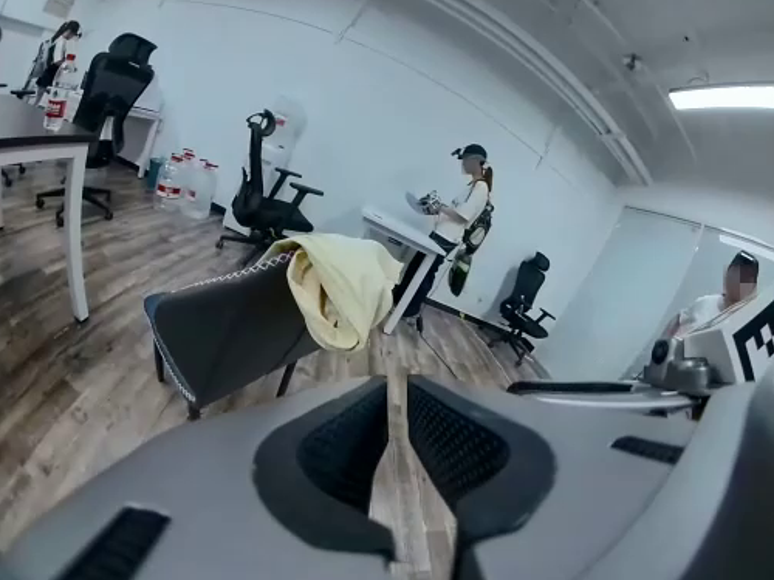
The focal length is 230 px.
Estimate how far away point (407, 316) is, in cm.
196.9
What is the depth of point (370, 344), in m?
1.485
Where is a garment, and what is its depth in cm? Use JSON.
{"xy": [341, 279], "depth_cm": 25.4}
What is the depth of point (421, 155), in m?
2.096
